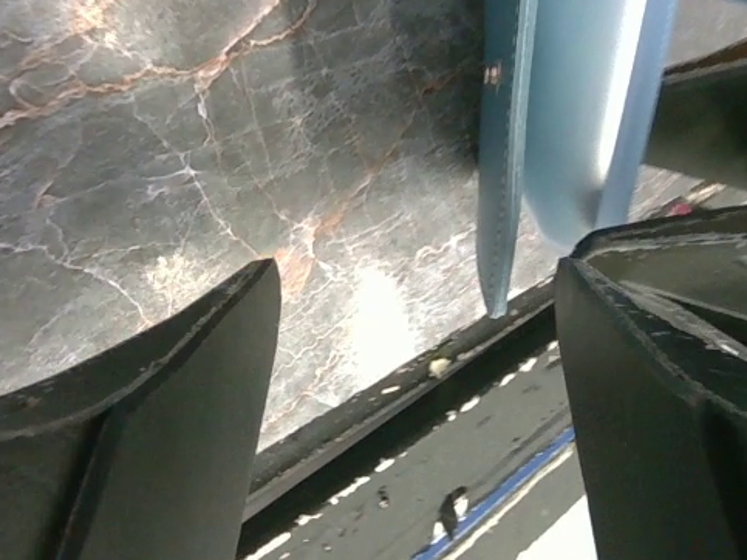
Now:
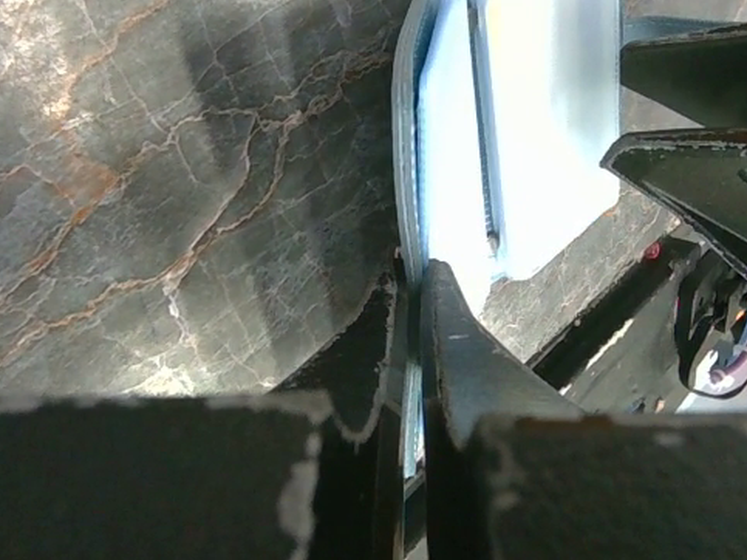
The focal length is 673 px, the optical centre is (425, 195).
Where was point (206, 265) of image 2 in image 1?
[236, 74]
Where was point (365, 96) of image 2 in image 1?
out of view
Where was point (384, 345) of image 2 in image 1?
on the gripper
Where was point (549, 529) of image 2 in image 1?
on the gripper
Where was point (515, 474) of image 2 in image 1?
on the gripper
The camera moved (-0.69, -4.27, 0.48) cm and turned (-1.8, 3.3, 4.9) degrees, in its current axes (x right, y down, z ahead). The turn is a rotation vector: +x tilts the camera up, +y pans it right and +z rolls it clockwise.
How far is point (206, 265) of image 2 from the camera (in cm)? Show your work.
Match in image 1: (236, 74)
Lens distortion: small
With the camera's turn undone = (236, 74) rotated by (1.8, -3.3, -4.9) degrees = (181, 68)
Parallax in y = 68 - 265 = -197 px
Pixels from centre = 68 - 195 = -127 px
Depth = (focal length * move down - pixels from centre * move ahead) / parallax = (673 * (-4.27) - (-127) * 0.48) / (-197) = (-2873.71 - (-60.96)) / (-197) = -2812.75 / (-197) = 14.3 cm
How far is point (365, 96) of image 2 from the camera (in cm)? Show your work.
Match in image 1: out of view, so can't triangulate
Depth ~ 16.3 cm
